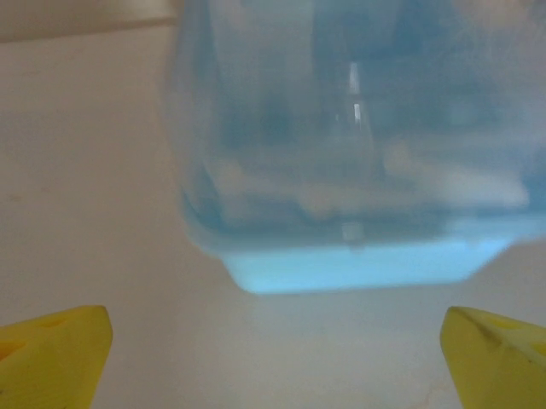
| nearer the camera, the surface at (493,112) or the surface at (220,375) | The surface at (220,375) |
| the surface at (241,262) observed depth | 14.0 cm |
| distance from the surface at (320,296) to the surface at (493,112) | 19.6 cm |
